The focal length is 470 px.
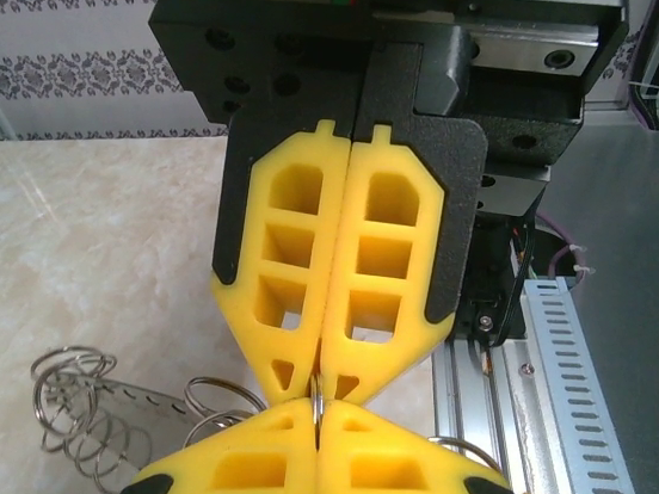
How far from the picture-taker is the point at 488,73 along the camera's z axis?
0.377 ft

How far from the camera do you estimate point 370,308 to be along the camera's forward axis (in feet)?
0.337

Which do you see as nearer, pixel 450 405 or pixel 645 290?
pixel 450 405

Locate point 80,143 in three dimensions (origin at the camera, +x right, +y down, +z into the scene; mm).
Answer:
(-389, -161, 721)

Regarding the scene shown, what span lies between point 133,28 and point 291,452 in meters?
0.751

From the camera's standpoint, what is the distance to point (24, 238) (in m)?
0.563

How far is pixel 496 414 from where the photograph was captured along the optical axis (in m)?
0.365

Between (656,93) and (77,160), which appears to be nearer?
(656,93)

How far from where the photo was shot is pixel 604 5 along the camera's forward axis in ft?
0.321

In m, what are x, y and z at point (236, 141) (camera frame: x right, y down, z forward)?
(-0.020, -0.023, 0.102)

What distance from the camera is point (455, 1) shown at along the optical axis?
0.348 feet

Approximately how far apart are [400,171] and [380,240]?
15 millimetres

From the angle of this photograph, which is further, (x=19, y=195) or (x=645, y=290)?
(x=19, y=195)

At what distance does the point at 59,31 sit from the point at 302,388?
794 millimetres

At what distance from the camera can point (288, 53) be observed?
0.107 m

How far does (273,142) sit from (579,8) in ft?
0.228

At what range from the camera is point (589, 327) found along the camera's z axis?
16.28 inches

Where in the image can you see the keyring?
[316, 397]
